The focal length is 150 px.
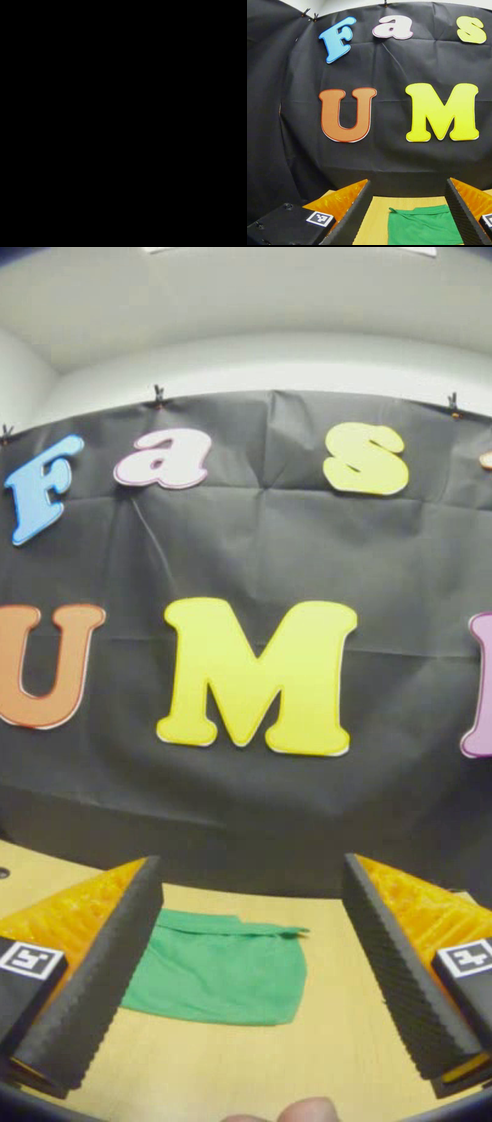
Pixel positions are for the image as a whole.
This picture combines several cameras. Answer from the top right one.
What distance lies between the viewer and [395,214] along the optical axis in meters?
0.517

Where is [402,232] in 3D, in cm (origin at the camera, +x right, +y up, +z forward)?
(7.5, -44.0, 39.0)

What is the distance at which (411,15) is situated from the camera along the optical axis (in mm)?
607

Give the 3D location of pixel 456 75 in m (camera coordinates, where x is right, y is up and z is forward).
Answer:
(0.364, 0.237, 0.545)

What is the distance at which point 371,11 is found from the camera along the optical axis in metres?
0.662

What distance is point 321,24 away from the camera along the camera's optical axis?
759mm

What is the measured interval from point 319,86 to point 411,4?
74.1 cm

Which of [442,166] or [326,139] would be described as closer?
[442,166]

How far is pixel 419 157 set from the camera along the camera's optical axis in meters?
0.587

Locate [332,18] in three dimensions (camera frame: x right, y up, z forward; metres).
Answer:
(-0.306, 0.733, 0.738)

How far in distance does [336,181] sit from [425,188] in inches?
16.95

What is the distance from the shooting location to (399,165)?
611 millimetres

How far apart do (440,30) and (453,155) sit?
0.705 metres

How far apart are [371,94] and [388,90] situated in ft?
0.248

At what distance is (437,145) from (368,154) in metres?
0.300

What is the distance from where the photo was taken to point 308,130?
0.727 metres

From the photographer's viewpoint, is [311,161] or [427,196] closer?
[427,196]

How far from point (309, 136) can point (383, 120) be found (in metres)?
0.391

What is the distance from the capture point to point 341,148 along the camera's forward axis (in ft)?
2.235

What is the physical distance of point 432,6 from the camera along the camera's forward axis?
0.567 m
